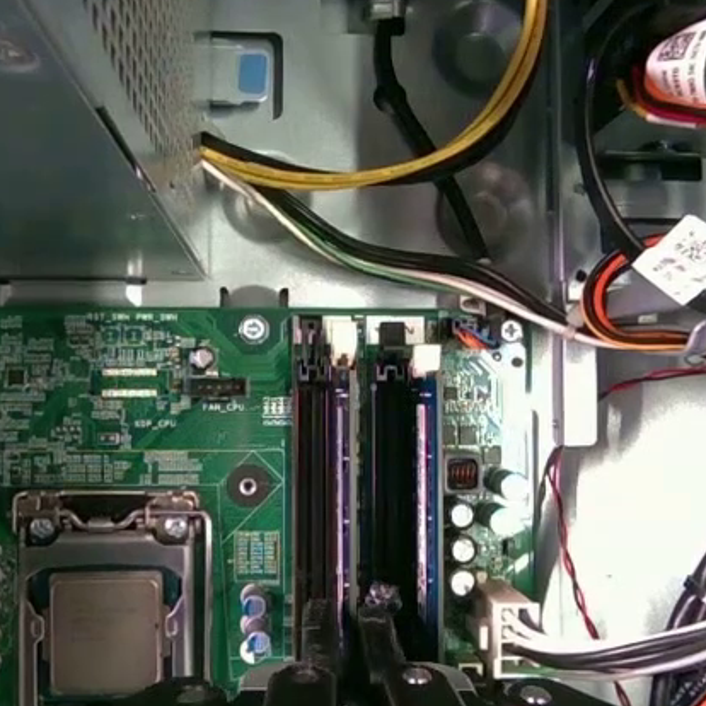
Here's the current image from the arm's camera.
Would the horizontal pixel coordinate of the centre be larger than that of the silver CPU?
yes

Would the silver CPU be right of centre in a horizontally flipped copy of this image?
yes

